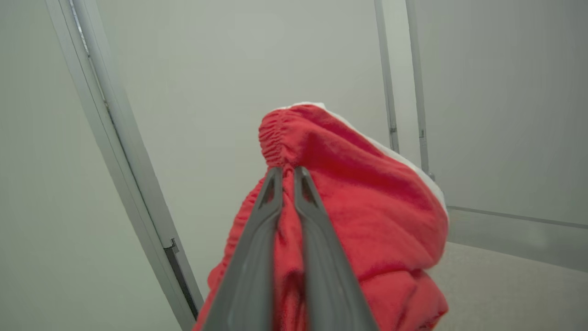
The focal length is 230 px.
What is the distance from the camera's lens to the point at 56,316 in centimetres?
34.2

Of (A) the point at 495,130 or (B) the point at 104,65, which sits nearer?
(B) the point at 104,65

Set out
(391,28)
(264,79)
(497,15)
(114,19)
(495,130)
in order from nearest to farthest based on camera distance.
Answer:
(114,19) < (264,79) < (497,15) < (495,130) < (391,28)

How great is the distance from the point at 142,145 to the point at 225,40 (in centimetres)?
29.4

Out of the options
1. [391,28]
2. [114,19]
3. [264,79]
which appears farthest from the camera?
[391,28]

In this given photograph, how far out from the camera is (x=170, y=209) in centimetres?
46.1

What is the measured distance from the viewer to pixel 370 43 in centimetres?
85.2

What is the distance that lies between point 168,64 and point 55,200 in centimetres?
30.5

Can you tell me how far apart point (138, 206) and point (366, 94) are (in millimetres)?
809

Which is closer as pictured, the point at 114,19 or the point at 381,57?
the point at 114,19

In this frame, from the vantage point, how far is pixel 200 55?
0.478 m

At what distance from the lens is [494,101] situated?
740mm

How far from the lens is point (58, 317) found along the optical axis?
344 millimetres

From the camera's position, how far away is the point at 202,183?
50.1cm

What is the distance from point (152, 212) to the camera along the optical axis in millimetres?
441

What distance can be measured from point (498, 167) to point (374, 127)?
461mm

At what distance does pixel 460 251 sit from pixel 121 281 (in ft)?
2.215

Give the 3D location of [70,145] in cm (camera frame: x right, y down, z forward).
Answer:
(-36.8, -2.5, 35.2)

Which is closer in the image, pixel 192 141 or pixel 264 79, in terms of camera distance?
pixel 192 141

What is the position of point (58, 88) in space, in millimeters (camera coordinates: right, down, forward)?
(-378, -115, 338)

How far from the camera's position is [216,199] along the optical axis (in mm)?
523

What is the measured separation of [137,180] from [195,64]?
0.265 meters

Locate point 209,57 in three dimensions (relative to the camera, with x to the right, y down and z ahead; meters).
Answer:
(-0.187, -0.228, 0.491)
